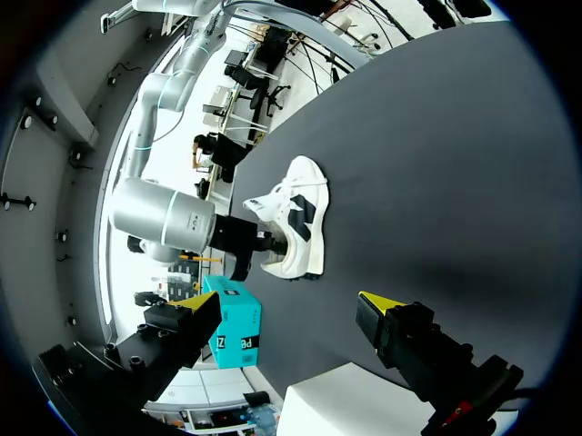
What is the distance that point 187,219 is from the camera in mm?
272

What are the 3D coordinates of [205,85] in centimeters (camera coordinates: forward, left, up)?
(305.9, 178.6, 294.5)

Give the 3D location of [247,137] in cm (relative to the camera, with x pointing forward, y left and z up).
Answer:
(359.9, 84.7, 174.7)

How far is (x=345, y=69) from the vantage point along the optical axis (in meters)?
1.04

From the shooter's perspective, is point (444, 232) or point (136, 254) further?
point (136, 254)

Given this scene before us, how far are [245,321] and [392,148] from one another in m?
0.65

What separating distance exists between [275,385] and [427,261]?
60.7 centimetres

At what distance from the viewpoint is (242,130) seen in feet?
11.60

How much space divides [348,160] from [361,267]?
0.22 metres

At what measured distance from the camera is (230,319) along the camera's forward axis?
562 millimetres

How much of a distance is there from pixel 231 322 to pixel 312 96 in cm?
240.4

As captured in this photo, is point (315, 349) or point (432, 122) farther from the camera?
point (315, 349)

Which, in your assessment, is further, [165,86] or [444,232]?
[165,86]

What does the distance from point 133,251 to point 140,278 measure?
1.13m

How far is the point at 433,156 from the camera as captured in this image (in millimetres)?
219

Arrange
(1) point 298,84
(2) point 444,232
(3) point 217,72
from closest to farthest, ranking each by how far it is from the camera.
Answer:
(2) point 444,232 < (1) point 298,84 < (3) point 217,72

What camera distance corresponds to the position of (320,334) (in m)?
0.37

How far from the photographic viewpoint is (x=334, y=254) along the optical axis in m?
0.38

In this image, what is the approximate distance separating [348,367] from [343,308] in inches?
4.72

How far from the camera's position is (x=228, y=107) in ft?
9.63

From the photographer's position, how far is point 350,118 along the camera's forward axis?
1.246ft

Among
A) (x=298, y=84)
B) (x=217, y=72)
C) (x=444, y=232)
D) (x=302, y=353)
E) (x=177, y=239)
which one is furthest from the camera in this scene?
(x=217, y=72)

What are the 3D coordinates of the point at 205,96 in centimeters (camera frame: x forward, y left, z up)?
(308.5, 172.8, 262.4)
